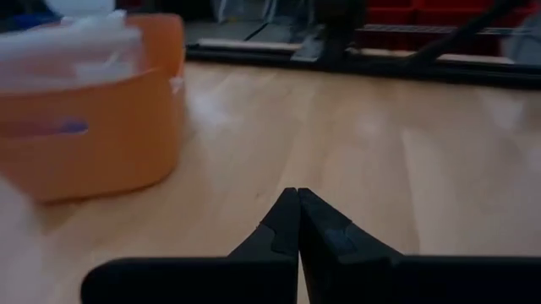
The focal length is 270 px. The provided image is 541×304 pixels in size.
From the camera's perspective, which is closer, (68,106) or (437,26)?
(68,106)

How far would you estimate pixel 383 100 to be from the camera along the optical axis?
1.429 ft

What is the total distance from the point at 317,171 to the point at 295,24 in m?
2.71

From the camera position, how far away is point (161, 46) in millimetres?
360

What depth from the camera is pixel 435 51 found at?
473 millimetres

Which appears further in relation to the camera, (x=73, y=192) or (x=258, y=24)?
(x=258, y=24)

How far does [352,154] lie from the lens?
325 mm

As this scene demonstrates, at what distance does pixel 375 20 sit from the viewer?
157.8cm

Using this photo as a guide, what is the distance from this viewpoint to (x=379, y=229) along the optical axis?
23.7 centimetres

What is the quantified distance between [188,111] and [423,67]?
422 mm

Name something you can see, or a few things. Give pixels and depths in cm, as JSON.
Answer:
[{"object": "bin", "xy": [94, 119], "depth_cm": 21.6}]

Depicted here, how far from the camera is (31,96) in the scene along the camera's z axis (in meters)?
0.20

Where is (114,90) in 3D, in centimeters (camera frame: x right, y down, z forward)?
(-12.1, -4.9, 20.8)

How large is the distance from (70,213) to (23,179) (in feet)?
0.16

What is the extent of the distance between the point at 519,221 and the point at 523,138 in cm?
16.5

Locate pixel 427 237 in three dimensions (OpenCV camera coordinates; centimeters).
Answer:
(13.1, 7.1, 22.9)

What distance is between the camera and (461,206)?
0.841ft
